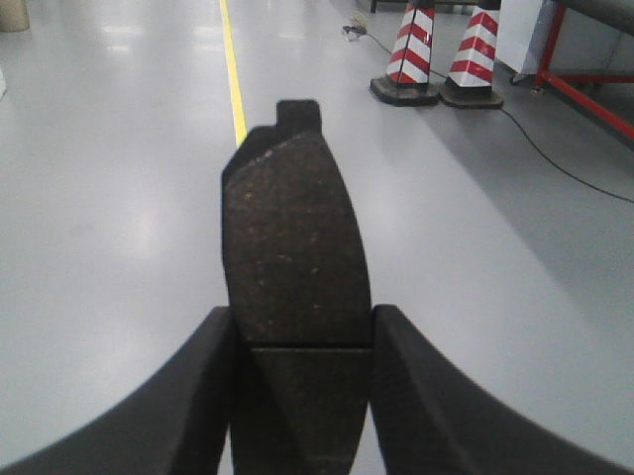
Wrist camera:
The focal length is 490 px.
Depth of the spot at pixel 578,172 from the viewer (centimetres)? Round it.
About 232 cm.
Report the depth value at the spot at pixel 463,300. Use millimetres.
I'd say 1563 mm.
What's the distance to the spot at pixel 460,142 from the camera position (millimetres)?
Approximately 2524 mm.
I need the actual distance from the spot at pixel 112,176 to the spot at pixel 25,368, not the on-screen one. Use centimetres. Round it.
Around 94 cm.
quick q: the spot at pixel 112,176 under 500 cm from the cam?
yep
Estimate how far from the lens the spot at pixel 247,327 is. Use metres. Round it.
Close to 0.12 m.
